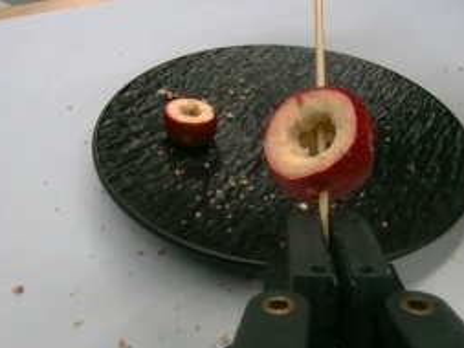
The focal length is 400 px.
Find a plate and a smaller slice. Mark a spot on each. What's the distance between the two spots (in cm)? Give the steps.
Plate: at (415, 173), depth ~ 21.7 cm
Smaller slice: at (189, 119), depth ~ 21.1 cm
Gap across the image ~ 12.5 cm
Depth gap = 21.7 - 21.1 = 0.6 cm
Total distance = sqrt(gap across the image**2 + depth gap**2) = sqrt(12.5**2 + 0.6**2) = 12.5 cm
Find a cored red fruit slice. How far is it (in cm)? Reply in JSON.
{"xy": [318, 143], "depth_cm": 9.3}
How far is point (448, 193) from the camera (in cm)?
19.9
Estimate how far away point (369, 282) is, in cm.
7.4
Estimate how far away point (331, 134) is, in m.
0.092
